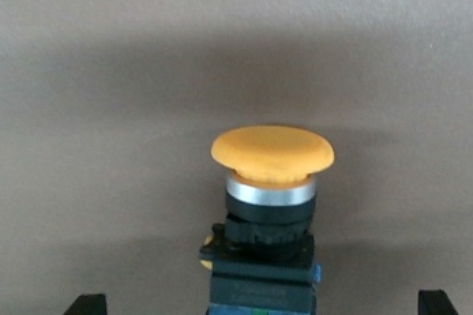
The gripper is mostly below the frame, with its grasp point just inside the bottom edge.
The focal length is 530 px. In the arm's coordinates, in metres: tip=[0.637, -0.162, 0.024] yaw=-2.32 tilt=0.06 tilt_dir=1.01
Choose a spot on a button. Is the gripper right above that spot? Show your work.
Button: at (267, 229)
Where the gripper would land: (264, 293)
Offset right in the image ≈ 0.001 m
Offset up in the image ≈ 0.020 m
Image right, in the arm's axes = (cos(yaw), sin(yaw)) = (cos(-2.32), sin(-2.32)) = (-0.681, -0.732)
Image up, in the arm's axes = (-sin(yaw), cos(yaw)) = (0.732, -0.681)
Move = offset right × image right + offset up × image up = 0.001 × (-0.681, -0.732) + 0.020 × (0.732, -0.681) = (0.014, -0.014) m
New position = tip + move = (0.637, -0.162) + (0.014, -0.014) = (0.651, -0.176) m
Distance to move = √(0.014² + (-0.014)²) = 0.01980 m
Lined up (within 0.02 m)? 0.01980 < 0.02, so yes
